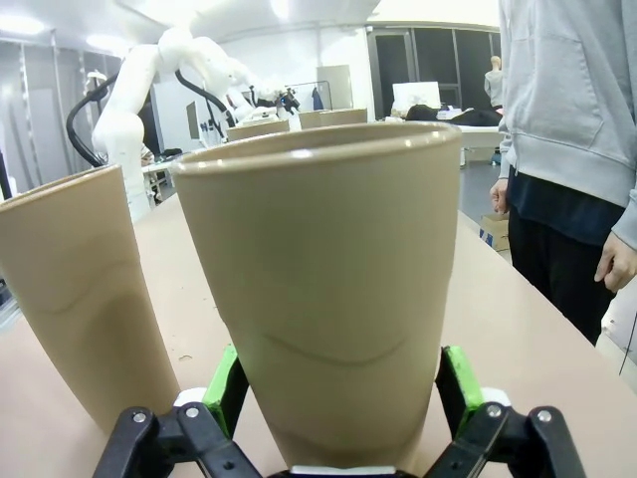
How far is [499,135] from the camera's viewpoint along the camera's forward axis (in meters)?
1.765

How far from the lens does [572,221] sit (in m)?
0.529

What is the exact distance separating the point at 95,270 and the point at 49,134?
4.489 meters

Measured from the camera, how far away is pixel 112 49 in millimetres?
4169

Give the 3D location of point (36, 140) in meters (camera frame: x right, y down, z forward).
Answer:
(-3.116, -1.241, 2.964)

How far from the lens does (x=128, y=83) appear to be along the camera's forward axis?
863 mm

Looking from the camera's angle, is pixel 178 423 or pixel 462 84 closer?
pixel 178 423

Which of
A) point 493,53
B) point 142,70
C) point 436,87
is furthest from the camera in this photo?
point 493,53

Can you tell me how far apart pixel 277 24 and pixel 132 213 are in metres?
5.531

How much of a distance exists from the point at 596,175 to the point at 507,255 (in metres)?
1.977

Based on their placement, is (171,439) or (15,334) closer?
(171,439)

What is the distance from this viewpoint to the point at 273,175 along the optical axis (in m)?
0.057

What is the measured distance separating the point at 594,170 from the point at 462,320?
17.27 inches

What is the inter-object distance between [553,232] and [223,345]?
0.633m

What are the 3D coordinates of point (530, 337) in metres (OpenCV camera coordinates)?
(0.165, 0.065, 0.241)

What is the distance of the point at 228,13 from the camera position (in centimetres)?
422.0

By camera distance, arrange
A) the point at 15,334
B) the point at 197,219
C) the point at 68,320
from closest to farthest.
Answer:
the point at 197,219, the point at 68,320, the point at 15,334

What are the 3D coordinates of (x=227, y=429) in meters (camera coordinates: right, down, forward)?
(-0.027, 0.052, 0.096)

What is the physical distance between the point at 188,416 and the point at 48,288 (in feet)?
0.347

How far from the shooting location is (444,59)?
18.148 feet

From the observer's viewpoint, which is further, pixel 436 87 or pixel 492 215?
pixel 436 87

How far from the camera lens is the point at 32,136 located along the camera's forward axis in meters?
2.873

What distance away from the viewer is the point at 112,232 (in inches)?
6.05
